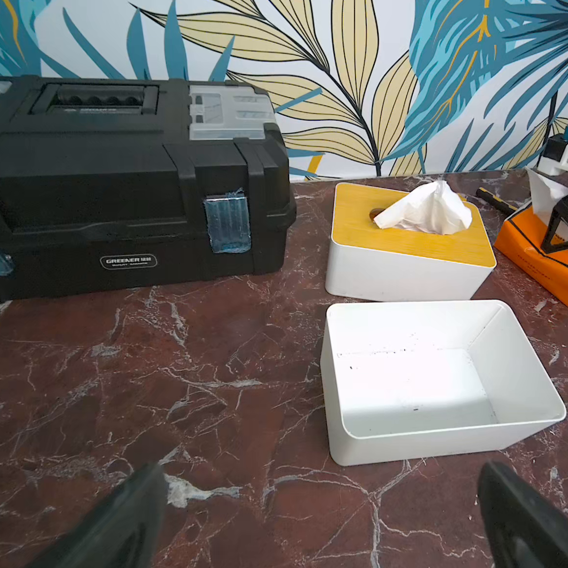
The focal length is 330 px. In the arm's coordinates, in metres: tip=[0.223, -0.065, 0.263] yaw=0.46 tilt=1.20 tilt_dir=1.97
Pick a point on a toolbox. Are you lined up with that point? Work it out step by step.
Toolbox: at (33, 186)
Going straight down, the gripper lands at: (277, 558)
Offset right in the image: about -0.255 m
Offset up in the image: about 0.248 m
Image right, in the arm's axes = (cos(yaw), sin(yaw)) = (cos(0.46), sin(0.46)) = (0.896, 0.444)
Image up, in the arm's axes = (-sin(yaw), cos(yaw)) = (-0.444, 0.896)
Move = offset right * image right + offset up * image up = -0.255 * (0.896, 0.444) + 0.248 * (-0.444, 0.896) = (-0.339, 0.109) m
Target = tip + move = (0.223, -0.065) + (-0.339, 0.109) = (-0.116, 0.044) m
Length of the move = sqrt((-0.339)^2 + 0.109^2) = 0.356 m
Lined up (within 0.02 m)? 0.356 >= 0.02, so no
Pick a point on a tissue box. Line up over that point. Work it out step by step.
Tissue box: at (385, 265)
Going straight down, the gripper lands at: (277, 558)
Offset right in the image: about 0.111 m
Offset up in the image: about 0.274 m
Image right, in the arm's axes = (cos(yaw), sin(yaw)) = (cos(0.46), sin(0.46)) = (0.896, 0.444)
Image up, in the arm's axes = (-sin(yaw), cos(yaw)) = (-0.444, 0.896)
Move = offset right * image right + offset up * image up = 0.111 * (0.896, 0.444) + 0.274 * (-0.444, 0.896) = (-0.022, 0.295) m
Target = tip + move = (0.223, -0.065) + (-0.022, 0.295) = (0.201, 0.230) m
Length of the move = sqrt((-0.022)^2 + 0.295^2) = 0.296 m
Lined up before the move (within 0.02 m)? 0.296 >= 0.02, so no
